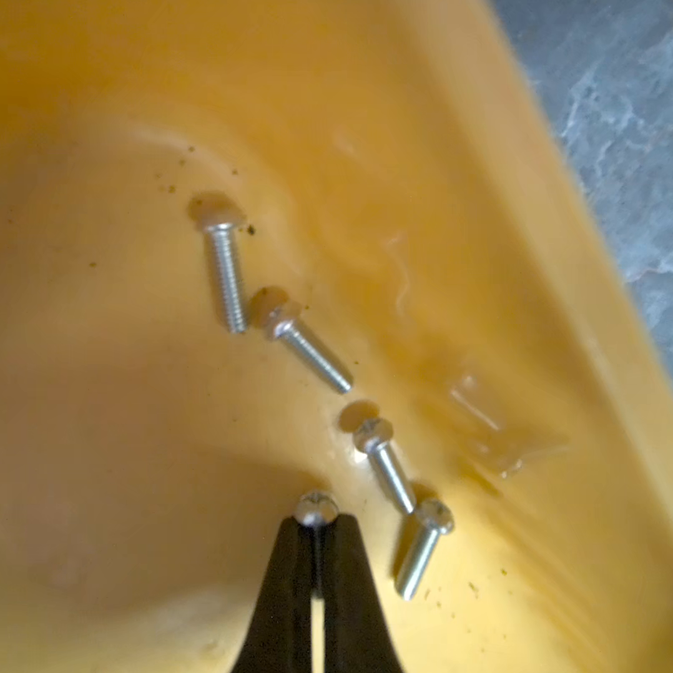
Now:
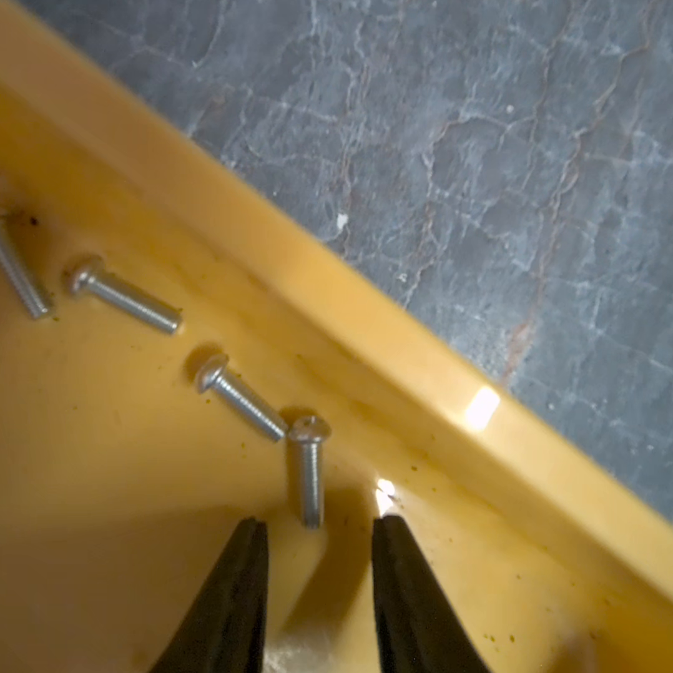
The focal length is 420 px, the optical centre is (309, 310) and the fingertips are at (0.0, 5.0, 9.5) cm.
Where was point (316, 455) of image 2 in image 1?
[433, 542]
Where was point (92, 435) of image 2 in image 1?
[241, 447]
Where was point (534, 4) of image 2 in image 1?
out of view
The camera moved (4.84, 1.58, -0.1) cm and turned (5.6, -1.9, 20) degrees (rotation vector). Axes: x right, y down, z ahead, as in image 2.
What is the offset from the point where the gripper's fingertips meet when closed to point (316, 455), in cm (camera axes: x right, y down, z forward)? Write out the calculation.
Same point in image 1: (433, 542)
Lens distortion: small
With the camera's turn undone = (433, 542) rotated by (-5.6, 1.9, -20) degrees = (540, 537)
Disparity in x = 540 − 316 = 224 px
Pixels from centre = 540 − 309 = 231 px
Depth = (focal length × move right − pixels from centre × move ahead) / disparity = (420 × 4.84 − 231 × (-0.1)) / 224 = (2032.8 − (-23.1)) / 224 = 2055.9 / 224 = 9.2 cm
Right of the camera ≈ 0.2 cm
Down from the camera ≈ 3.0 cm
Offset = (right, down, depth) − fingertips = (0.2, 3.0, 9.2) − (0.0, 5.0, 9.5) = (0.2, -2.0, -0.3) cm
Between the fingers? no
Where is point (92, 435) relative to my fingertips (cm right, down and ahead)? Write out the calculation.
Same point in image 1: (241, 447)
Lens distortion: small
With the camera's turn undone = (241, 447) rotated by (-5.6, 1.9, -20) degrees = (313, 506)
Disparity in x = 313 − 92 = 221 px
Pixels from centre = 313 − 309 = 4 px
Depth = (focal length × move right − pixels from centre × move ahead) / disparity = (420 × 4.84 − 4 × (-0.1)) / 221 = (2032.8 − (-0.4)) / 221 = 2033.2 / 221 = 9.2 cm
Right of the camera = (x − centre x) × depth / focal length = (92 − 309) × 9.2 / 420 = -4.8 cm
Down from the camera = (y − centre y) × depth / focal length = (435 − 310) × 9.2 / 420 = 2.7 cm
Offset = (right, down, depth) − fingertips = (-4.8, 2.7, 9.2) − (0.0, 5.0, 9.5) = (-4.8, -2.3, -0.3) cm
Between the fingers? no
